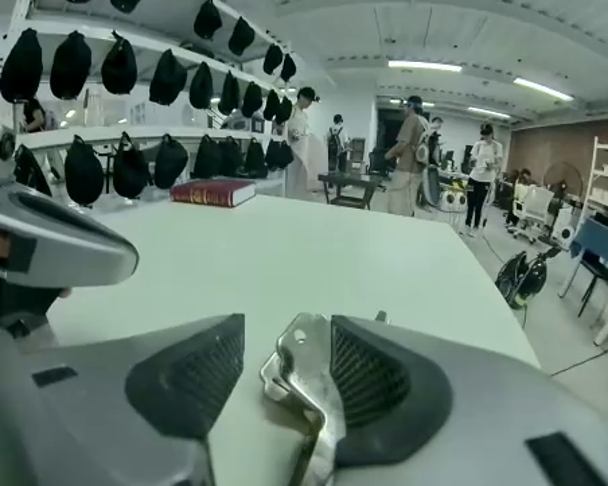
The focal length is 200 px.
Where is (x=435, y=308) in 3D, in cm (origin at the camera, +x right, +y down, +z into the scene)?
(16.5, 8.6, 23.6)

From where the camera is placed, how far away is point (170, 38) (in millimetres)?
887

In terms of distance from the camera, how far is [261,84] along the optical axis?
1.25 metres

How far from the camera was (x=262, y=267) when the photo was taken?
0.960 feet

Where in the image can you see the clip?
(307, 404)

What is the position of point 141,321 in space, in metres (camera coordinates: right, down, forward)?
(-0.167, 0.088, 0.174)

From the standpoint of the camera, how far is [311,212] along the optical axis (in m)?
0.53

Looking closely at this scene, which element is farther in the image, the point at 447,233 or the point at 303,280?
the point at 447,233

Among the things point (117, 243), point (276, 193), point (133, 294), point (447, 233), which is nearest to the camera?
point (117, 243)

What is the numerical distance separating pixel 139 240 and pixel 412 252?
1.693 feet

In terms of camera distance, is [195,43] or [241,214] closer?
[241,214]

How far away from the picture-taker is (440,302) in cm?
24.7

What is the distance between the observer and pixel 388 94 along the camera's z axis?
4088mm

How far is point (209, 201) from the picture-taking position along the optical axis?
19.98 inches

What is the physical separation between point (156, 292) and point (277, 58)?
184.5 cm

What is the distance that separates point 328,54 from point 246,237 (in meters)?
4.62

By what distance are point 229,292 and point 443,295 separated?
284 millimetres

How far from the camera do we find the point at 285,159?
178.1cm
